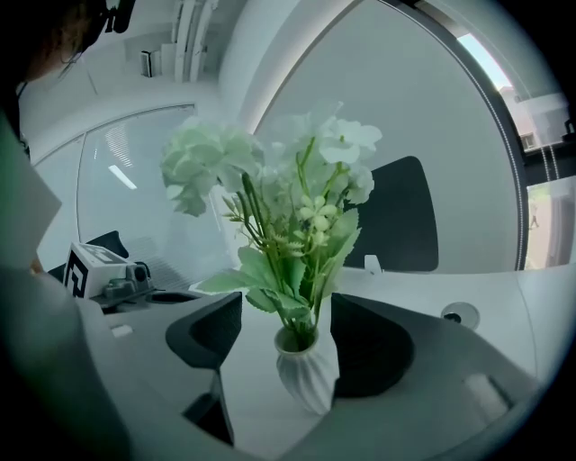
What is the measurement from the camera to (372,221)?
286 mm

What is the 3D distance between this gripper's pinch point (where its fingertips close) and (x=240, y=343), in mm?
234

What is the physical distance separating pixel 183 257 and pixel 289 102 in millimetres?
1148

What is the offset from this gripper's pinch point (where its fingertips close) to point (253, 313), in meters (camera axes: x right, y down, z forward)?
(-0.085, 0.174, 0.216)

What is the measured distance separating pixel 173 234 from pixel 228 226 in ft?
1.309

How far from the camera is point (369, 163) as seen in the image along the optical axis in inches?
14.91

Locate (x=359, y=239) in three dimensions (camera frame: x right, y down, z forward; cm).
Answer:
(18.7, 2.7, 32.9)

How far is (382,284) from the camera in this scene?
26.2 cm

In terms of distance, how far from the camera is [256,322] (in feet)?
0.924

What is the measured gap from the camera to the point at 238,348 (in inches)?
8.27

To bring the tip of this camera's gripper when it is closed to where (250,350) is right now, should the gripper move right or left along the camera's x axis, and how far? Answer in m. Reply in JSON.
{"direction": "left", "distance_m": 0.062}

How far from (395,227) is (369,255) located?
0.103m

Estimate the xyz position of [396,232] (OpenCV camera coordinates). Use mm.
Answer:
(232, 9, 245)

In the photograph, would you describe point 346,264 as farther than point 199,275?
No

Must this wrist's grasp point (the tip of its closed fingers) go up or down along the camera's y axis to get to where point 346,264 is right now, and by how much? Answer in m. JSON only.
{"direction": "down", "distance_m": 0.059}

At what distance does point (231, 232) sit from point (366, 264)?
90.0cm

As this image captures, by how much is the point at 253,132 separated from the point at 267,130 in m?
0.268

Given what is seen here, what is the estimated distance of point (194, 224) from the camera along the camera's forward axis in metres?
0.863

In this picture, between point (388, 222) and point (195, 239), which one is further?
point (195, 239)

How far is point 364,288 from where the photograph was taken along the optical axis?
0.278m

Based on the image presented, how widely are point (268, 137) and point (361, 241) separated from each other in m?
0.824

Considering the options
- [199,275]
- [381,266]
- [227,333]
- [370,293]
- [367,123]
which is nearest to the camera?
[227,333]

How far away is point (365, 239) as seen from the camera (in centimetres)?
31.3

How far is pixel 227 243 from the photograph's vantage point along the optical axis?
37.63 inches

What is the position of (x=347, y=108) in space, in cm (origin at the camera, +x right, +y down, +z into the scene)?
(20.8, -41.6, 35.7)

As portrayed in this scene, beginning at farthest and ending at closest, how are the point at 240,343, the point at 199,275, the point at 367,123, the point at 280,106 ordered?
the point at 199,275 > the point at 280,106 > the point at 367,123 > the point at 240,343

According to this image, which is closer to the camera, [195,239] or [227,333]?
[227,333]
